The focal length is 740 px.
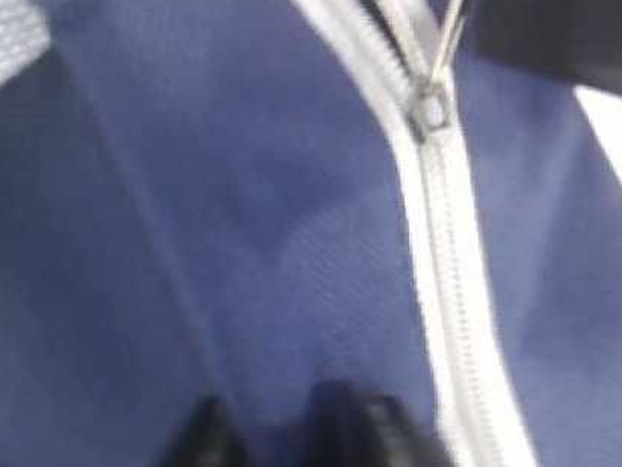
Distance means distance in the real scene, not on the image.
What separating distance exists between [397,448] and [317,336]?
24 millimetres

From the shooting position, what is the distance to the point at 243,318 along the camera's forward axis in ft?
0.362

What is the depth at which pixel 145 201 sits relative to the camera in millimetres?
112

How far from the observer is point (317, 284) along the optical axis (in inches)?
4.53

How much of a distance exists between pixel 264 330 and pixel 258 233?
0.049 ft

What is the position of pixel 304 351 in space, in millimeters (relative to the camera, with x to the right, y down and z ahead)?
(-1, 18, 112)

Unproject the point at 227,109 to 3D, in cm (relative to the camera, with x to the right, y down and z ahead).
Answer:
(-1.3, -1.9, 11.6)

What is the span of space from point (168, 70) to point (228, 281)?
0.034 m

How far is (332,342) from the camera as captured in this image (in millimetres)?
115

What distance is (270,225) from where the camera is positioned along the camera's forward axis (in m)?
0.114

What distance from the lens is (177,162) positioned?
113 millimetres

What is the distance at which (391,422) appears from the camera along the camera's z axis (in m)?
0.103

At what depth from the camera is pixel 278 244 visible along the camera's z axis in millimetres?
114

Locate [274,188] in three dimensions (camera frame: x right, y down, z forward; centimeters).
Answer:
(-0.6, -0.7, 11.6)

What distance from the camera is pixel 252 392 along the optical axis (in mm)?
108

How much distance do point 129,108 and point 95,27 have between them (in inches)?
0.50
